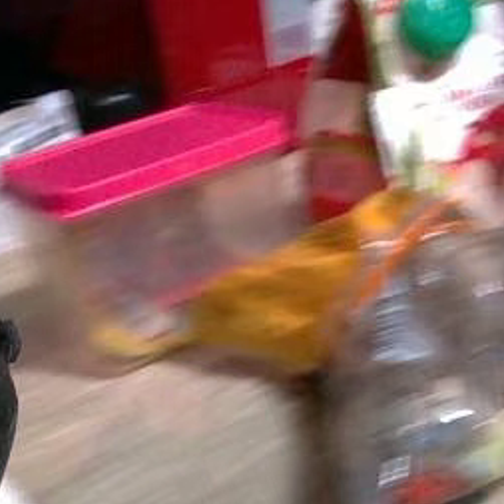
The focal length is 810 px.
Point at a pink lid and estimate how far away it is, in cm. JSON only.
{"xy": [140, 188], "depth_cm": 24.1}
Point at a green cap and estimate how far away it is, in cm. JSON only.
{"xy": [437, 14], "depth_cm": 27.5}
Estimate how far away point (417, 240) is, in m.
0.208
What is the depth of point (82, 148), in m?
0.271
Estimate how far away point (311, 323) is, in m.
0.223
